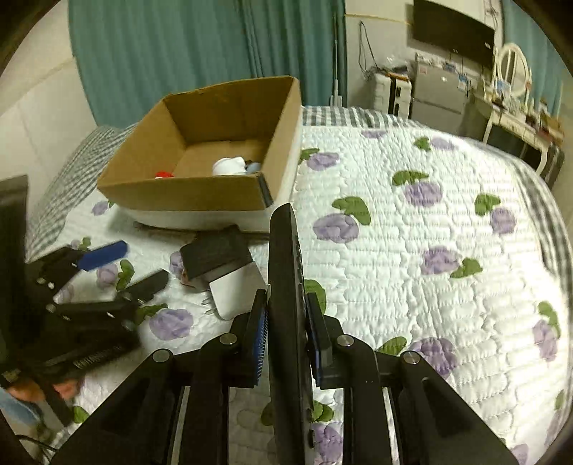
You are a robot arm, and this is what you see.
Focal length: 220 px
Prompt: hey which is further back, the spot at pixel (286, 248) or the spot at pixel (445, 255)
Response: The spot at pixel (445, 255)

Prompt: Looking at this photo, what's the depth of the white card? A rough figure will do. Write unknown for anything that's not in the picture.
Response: About 20 cm

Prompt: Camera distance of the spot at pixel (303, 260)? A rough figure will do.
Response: About 22 cm

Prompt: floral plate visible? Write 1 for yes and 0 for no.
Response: 0

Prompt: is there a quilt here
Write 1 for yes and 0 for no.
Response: 1

